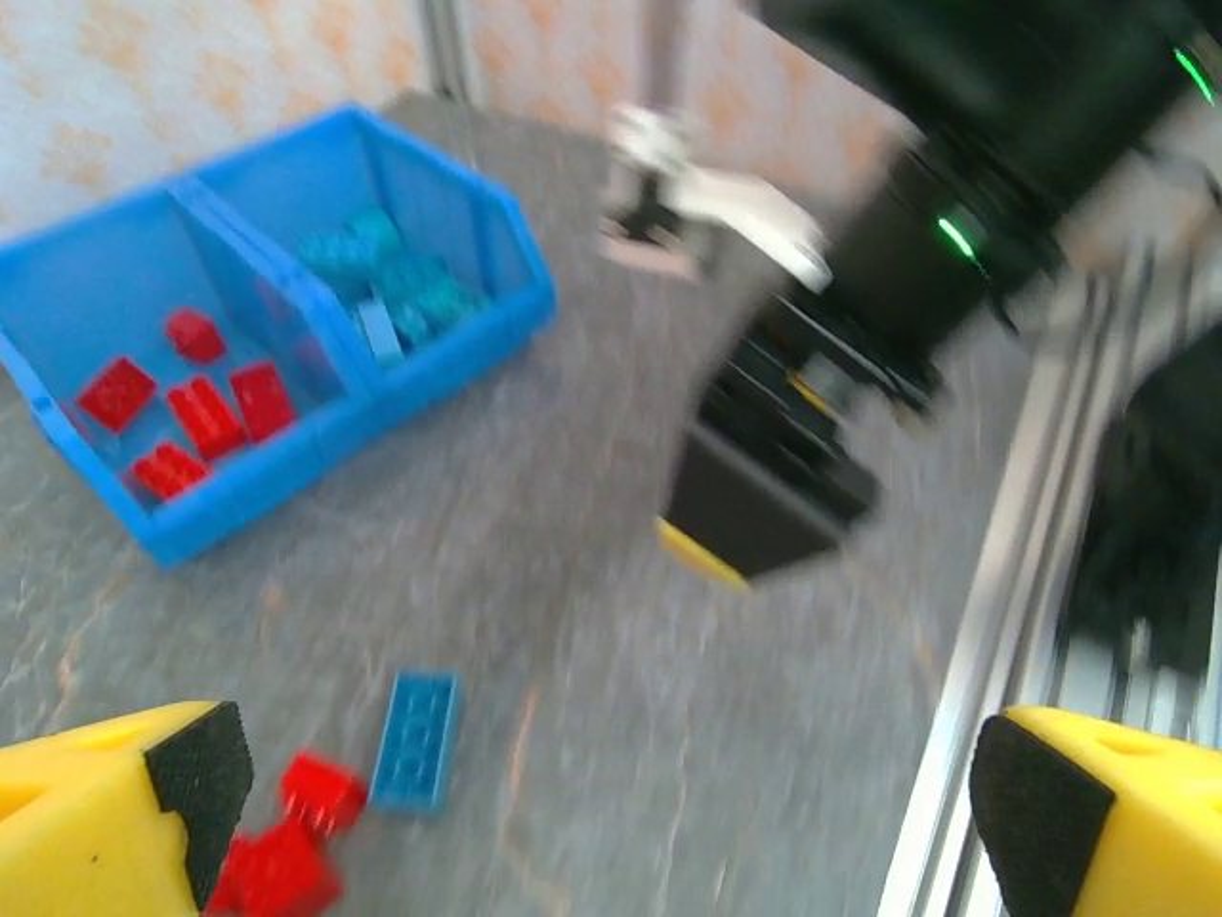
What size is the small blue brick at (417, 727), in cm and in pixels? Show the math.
True span ≈ 6.7 cm
Opposite edges: (405, 813), (426, 673)
Span in pixels = √((426 - 405)² + (813 - 673)²) = 142 px
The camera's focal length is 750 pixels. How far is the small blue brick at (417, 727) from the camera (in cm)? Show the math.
Depth = focal length · true span / span in pixels = 750 · 6.7 / 142 = 35.4 cm
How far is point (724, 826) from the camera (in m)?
0.36
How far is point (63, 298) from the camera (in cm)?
51.5
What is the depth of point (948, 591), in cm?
43.5
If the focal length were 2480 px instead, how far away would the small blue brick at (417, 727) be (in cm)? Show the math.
Depth = focal length · true span / span in pixels = 2480 · 6.7 / 142 = 117.0 cm
